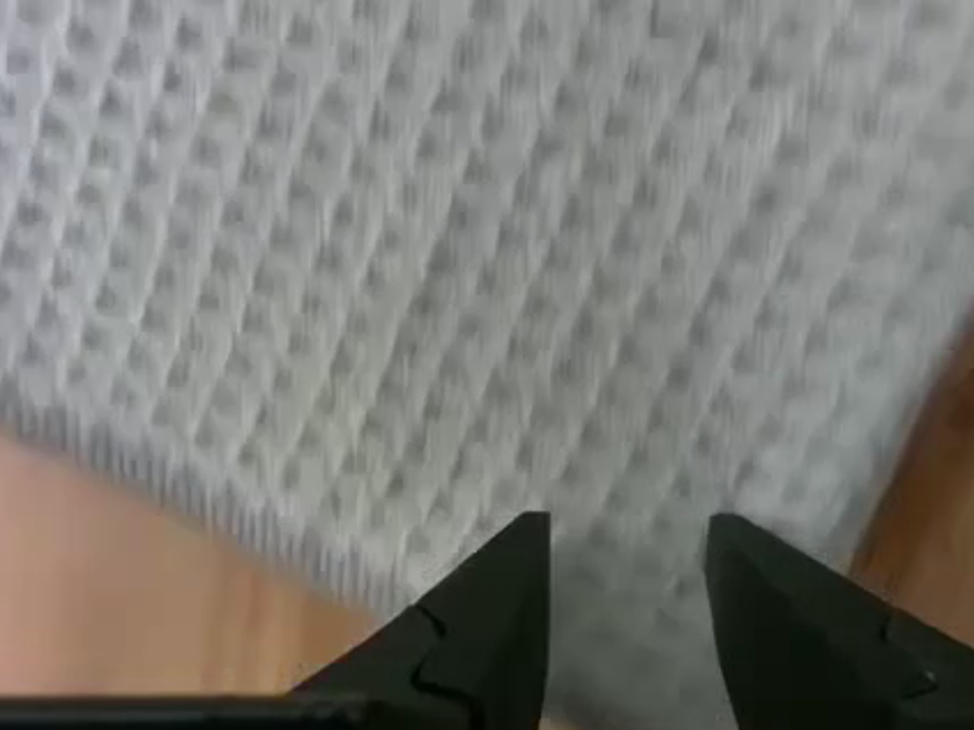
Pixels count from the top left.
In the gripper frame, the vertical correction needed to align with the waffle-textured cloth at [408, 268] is 4.0 centimetres up.
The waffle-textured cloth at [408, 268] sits 5.3 centimetres from the gripper's fingertips.
